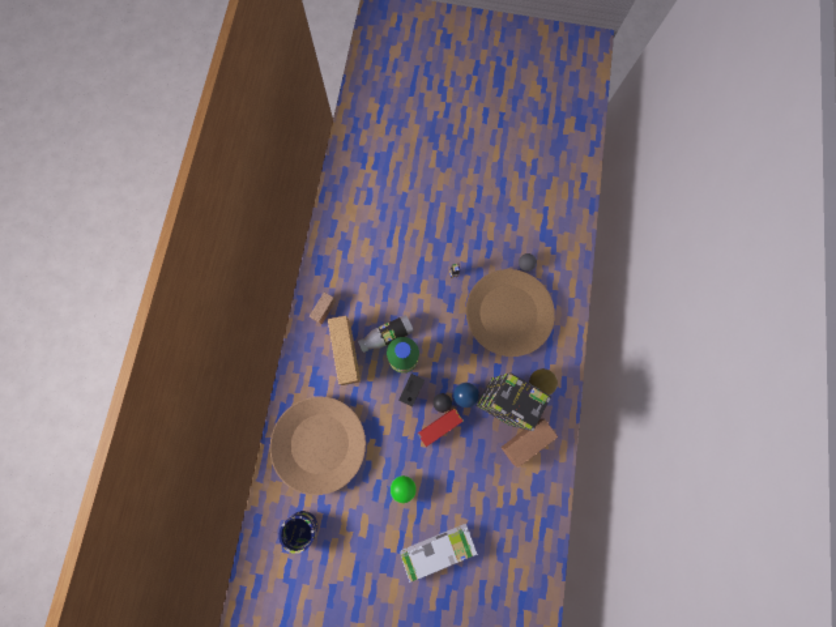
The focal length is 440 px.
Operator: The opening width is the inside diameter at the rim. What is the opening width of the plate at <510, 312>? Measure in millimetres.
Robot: 208 millimeters
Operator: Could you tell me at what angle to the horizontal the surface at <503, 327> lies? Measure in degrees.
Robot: 0°
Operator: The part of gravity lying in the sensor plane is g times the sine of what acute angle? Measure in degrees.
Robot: 11°
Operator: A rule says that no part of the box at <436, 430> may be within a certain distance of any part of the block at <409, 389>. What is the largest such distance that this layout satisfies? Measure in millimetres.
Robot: 55 millimeters
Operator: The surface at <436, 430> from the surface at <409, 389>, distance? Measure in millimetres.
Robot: 107 millimeters
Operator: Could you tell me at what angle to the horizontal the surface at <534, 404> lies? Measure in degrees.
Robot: 0°
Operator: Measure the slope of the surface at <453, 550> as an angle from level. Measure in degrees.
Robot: 0°
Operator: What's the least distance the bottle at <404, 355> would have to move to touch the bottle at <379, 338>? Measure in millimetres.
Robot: 9 millimeters
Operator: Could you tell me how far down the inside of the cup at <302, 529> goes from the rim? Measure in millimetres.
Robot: 49 millimeters
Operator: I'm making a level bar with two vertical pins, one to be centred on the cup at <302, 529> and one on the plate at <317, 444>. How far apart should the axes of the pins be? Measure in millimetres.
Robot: 178 millimeters
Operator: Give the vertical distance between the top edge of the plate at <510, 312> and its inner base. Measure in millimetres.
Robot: 16 millimeters
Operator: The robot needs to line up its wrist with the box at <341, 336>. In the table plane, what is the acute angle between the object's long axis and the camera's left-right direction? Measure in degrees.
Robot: 78°
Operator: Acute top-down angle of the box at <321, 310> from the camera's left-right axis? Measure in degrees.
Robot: 61°
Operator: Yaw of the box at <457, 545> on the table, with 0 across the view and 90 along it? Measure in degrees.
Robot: 21°
